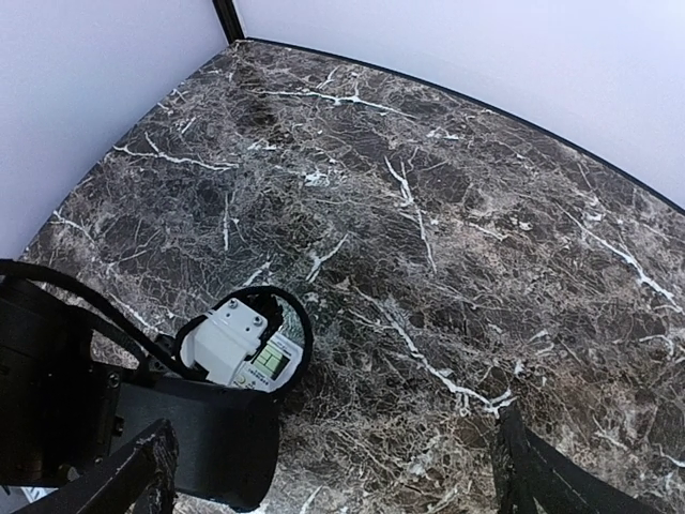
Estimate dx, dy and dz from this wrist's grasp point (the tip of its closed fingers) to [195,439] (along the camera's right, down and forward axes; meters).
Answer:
(-0.051, 0.015, 0.025)

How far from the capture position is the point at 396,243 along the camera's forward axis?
0.40 meters

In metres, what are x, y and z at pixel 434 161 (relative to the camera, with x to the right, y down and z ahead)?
(0.129, -0.123, 0.444)

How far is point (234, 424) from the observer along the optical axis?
0.408 ft

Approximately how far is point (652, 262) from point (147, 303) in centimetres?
63.0

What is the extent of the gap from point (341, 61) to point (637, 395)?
647 millimetres

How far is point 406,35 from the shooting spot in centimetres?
49.6

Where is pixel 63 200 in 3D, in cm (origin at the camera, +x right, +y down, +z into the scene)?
(-47.9, -10.2, 52.7)

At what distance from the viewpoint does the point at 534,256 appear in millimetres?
367

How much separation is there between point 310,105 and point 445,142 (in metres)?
0.21

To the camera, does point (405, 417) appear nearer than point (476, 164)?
Yes

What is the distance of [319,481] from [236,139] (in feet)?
1.50

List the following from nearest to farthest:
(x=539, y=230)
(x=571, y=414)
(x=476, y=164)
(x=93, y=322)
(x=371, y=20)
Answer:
(x=93, y=322) → (x=571, y=414) → (x=539, y=230) → (x=476, y=164) → (x=371, y=20)

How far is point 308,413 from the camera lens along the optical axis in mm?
327

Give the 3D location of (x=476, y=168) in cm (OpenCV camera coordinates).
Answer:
(18.2, -11.3, 43.0)

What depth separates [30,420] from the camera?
0.318 feet

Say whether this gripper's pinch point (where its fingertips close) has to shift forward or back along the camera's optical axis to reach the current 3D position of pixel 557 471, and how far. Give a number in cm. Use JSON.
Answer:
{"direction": "back", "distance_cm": 3.3}

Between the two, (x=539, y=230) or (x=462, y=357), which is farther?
(x=539, y=230)

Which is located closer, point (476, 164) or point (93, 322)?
point (93, 322)

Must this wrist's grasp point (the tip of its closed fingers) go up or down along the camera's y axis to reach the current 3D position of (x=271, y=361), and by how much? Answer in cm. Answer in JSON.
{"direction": "down", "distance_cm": 4.4}

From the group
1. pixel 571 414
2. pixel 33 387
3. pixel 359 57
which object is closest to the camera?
pixel 33 387

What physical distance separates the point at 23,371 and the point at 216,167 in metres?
0.43

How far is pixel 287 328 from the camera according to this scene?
367mm

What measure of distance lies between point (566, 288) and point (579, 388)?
10.9 cm

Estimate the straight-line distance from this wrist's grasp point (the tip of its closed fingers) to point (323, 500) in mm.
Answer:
257

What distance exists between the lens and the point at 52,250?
1.564 ft

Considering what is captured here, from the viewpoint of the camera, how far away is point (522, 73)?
1.389 feet
